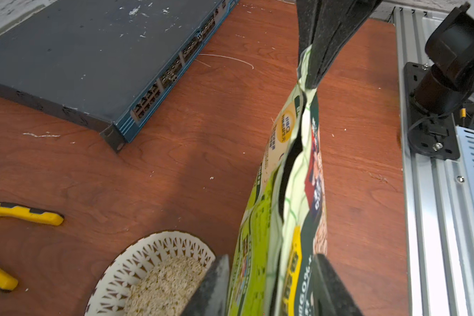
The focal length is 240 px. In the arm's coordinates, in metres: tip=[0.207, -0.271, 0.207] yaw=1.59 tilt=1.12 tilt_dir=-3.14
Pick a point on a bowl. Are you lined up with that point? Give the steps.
Bowl: at (129, 261)
Spot straight below the gripper: (272, 262)
Offset right in the picture ≈ -0.136 m
Offset up in the picture ≈ 0.027 m
Picture right, in the arm's axes = (cos(yaw), sin(yaw)) = (cos(1.59), sin(1.59)) = (-0.019, 1.000)
Picture up, in the arm's axes = (-sin(yaw), cos(yaw)) = (-1.000, -0.019)
Move = offset right × picture right + offset up × picture up = -0.136 × (-0.019, 1.000) + 0.027 × (-1.000, -0.019) = (-0.024, -0.137) m
Target = tip + move = (0.207, -0.271) + (-0.024, -0.137) = (0.183, -0.408) m
Distance to move = √((-0.024)² + (-0.137)²) = 0.139 m
Lined up (within 0.02 m)? 0.139 ≥ 0.02, so no
